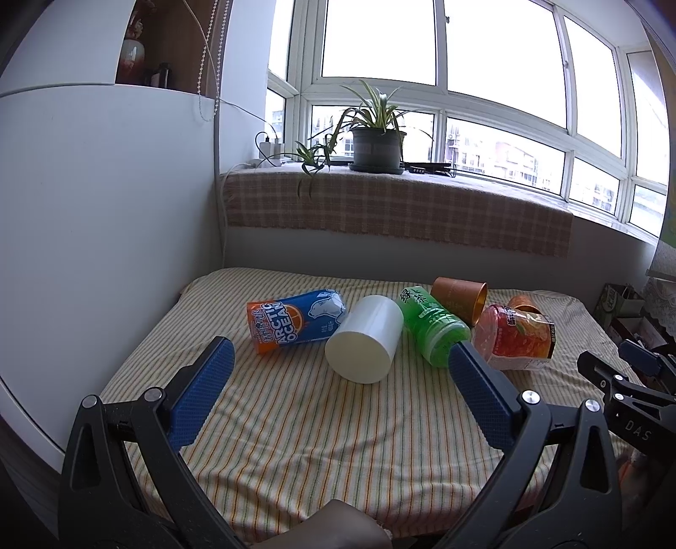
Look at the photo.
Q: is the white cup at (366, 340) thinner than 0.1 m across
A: Yes
